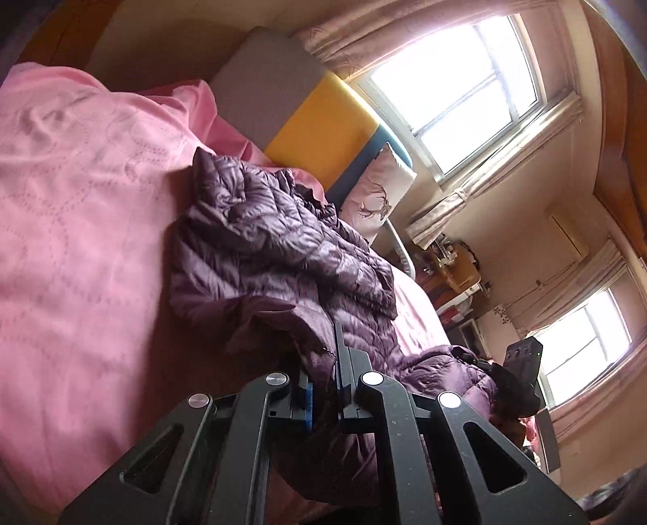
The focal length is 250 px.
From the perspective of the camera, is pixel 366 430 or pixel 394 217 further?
pixel 394 217

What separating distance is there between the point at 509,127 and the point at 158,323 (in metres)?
2.435

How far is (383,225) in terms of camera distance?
1.390m

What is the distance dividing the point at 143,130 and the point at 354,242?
1.682 ft

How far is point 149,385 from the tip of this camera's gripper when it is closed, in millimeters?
154

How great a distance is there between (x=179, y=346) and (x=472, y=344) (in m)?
3.100

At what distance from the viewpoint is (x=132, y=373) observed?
14.4cm

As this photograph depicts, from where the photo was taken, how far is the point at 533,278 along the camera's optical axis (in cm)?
222.7

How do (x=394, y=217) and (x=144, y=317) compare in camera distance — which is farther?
(x=394, y=217)

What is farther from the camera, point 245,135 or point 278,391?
point 245,135

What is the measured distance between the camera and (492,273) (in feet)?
8.649

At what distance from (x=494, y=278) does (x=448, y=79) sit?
93.74 inches

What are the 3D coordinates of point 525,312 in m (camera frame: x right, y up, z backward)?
(2.400, -0.497, -2.220)

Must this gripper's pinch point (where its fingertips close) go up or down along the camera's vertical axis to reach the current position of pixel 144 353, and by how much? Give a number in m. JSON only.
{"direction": "down", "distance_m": 0.035}

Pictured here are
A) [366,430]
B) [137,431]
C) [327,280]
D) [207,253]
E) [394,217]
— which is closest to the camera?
[366,430]

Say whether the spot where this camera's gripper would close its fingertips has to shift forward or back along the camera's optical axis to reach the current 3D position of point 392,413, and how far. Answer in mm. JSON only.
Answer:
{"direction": "back", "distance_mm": 69}

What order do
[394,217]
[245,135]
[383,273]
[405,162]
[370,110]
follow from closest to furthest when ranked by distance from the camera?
[383,273]
[245,135]
[370,110]
[405,162]
[394,217]

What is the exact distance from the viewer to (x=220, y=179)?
12.19 inches

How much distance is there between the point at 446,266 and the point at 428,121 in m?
1.288

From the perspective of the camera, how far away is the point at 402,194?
4.218ft

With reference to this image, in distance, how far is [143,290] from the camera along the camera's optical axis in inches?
7.61

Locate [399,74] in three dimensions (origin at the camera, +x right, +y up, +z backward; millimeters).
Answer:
(467, 1207, -1129)

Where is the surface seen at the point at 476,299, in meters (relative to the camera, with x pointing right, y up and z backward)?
(1.894, -0.353, -2.673)

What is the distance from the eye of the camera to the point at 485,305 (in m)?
2.609

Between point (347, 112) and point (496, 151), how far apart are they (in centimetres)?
143.5

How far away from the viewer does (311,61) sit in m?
0.771

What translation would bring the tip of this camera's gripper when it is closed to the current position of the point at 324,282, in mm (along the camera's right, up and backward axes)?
(2, 16, -264)
